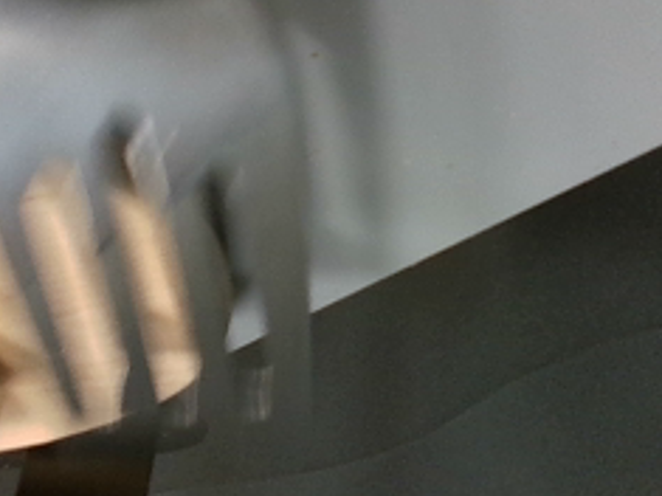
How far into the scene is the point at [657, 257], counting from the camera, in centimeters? 30.3 centimeters
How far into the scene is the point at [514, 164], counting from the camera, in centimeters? 14.6 centimeters
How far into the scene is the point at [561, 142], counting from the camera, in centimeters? 14.1 centimeters
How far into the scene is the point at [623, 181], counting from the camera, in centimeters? 32.6 centimeters
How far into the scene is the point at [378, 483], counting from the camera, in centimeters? 36.2 centimeters
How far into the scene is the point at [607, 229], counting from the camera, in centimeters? 32.2 centimeters
